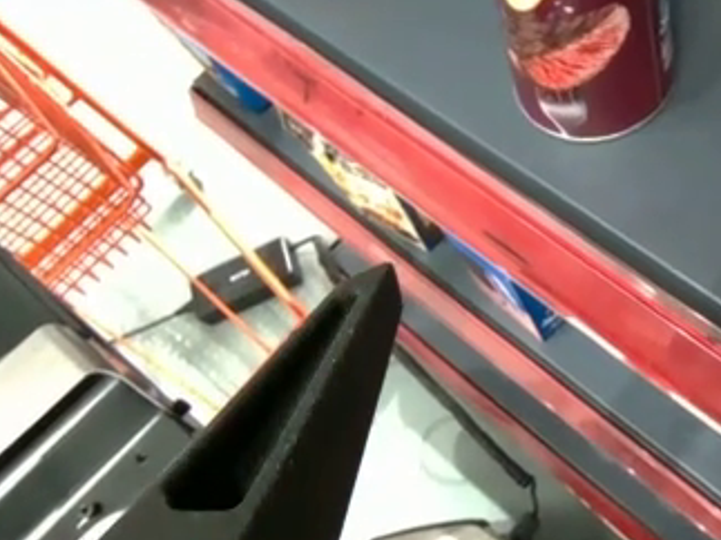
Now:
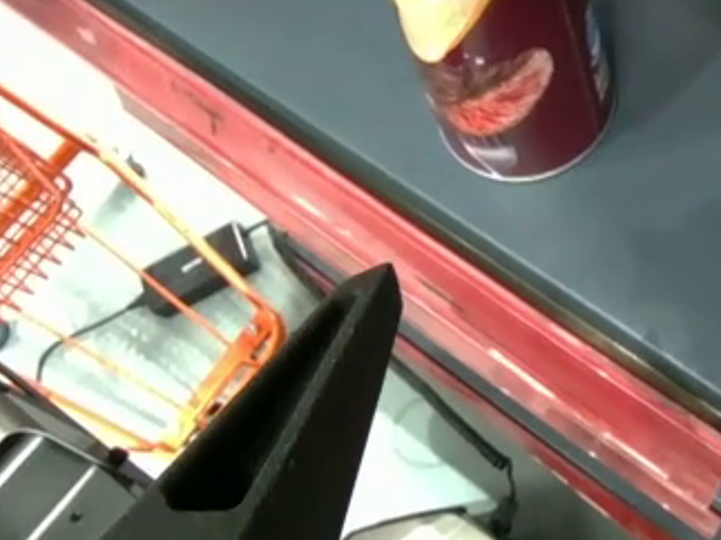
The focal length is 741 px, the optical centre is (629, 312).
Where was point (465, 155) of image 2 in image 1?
[537, 113]
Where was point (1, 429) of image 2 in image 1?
[81, 369]
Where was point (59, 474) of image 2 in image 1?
[129, 416]
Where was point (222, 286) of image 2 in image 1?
[266, 297]
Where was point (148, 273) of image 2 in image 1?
[198, 280]
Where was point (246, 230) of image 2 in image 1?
[293, 246]
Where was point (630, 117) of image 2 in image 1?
[688, 92]
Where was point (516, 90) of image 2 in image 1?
[596, 42]
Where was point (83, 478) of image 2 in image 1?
[150, 423]
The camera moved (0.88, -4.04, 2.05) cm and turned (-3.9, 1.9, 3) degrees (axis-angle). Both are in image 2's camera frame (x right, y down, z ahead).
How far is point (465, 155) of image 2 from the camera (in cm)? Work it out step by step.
Same point in image 1: (537, 113)
Lens distortion: small
With the camera's turn undone = (537, 113) rotated by (3.9, -1.9, -3) degrees = (498, 63)
Shift in y = 63 - 155 = -92 px
Pixels from centre = 63 - 312 = -249 px
Depth = (focal length × move down - pixels from centre × move ahead) / shift = (741 × (-4.04) - (-249) × 2.05) / (-92) = (-2993.64 - (-510.45)) / (-92) = -2483.19 / (-92) = 27.0 cm
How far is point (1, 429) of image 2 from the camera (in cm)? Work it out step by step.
Same point in image 1: (81, 369)
Lens distortion: small
With the camera's turn undone = (81, 369) rotated by (3.9, -1.9, -3) degrees = (47, 349)
Shift in y = 349 - 429 = -80 px
Pixels from centre = 349 - 312 = 37 px
Depth = (focal length × move down - pixels from centre × move ahead) / shift = (741 × (-4.04) - 37 × 2.05) / (-80) = (-2993.64 - 75.85) / (-80) = -3069.49 / (-80) = 38.4 cm
